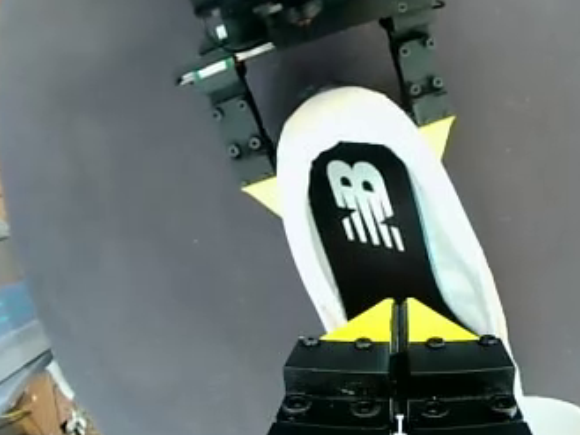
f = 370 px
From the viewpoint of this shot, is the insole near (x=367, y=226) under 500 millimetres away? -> Yes.
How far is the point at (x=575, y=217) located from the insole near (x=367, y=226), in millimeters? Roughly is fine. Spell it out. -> One hundred sixty-three millimetres.
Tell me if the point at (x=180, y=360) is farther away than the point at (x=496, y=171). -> Yes.
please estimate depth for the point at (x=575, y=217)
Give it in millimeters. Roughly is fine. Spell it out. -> Two hundred thirteen millimetres.
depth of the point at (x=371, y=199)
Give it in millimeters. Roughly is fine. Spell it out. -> One hundred ninety-nine millimetres.
